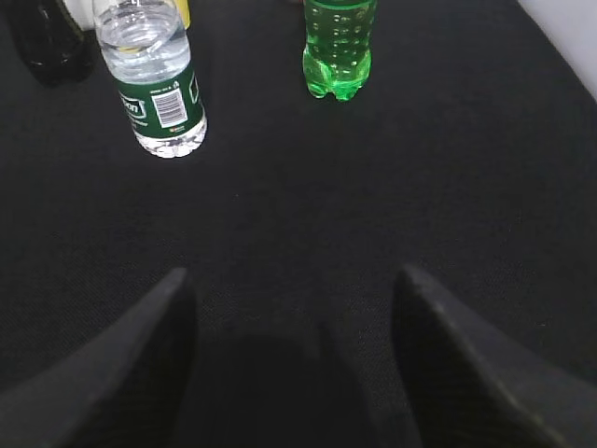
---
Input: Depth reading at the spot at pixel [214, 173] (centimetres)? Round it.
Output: I'd estimate 35 cm.
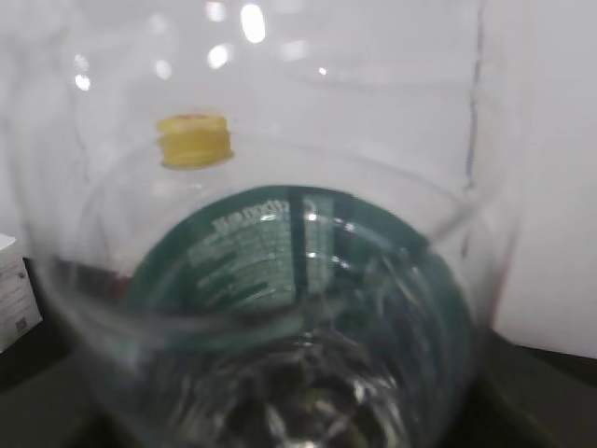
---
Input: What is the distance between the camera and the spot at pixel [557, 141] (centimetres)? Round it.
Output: About 36 cm.
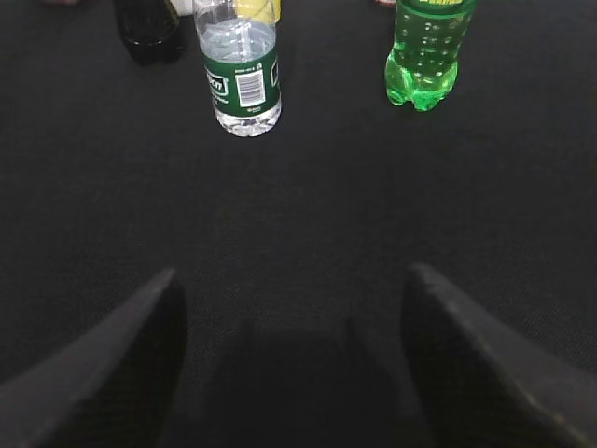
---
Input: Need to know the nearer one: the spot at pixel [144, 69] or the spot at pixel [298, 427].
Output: The spot at pixel [298, 427] is nearer.
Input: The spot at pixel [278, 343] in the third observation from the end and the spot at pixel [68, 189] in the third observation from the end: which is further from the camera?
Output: The spot at pixel [68, 189] in the third observation from the end is further away.
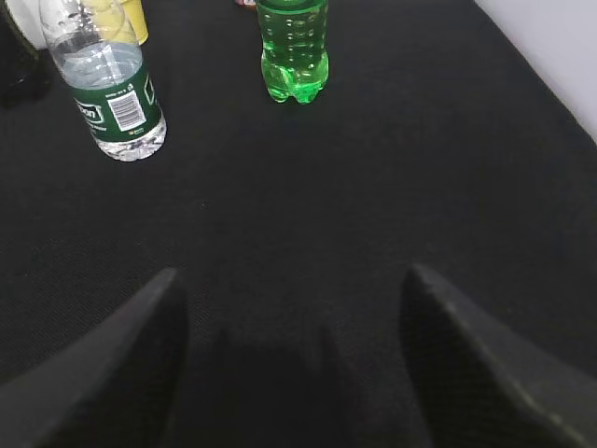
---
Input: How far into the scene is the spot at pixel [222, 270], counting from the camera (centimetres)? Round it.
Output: About 30 cm from the camera.
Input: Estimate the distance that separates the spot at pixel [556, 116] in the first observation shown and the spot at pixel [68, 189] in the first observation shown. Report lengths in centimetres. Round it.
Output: roughly 40 cm
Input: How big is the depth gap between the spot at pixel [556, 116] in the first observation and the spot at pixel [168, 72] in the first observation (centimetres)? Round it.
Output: Depth difference is 9 cm.
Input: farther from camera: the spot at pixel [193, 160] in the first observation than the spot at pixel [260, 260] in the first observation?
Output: Yes.
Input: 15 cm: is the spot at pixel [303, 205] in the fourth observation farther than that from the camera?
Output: Yes.
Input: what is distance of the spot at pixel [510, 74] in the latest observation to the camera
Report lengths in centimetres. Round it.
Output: 43 cm or so.
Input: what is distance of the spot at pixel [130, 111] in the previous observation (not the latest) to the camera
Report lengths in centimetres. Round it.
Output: 39 cm from the camera.
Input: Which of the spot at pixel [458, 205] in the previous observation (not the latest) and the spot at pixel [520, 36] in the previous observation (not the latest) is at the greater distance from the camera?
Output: The farther one is the spot at pixel [520, 36] in the previous observation (not the latest).
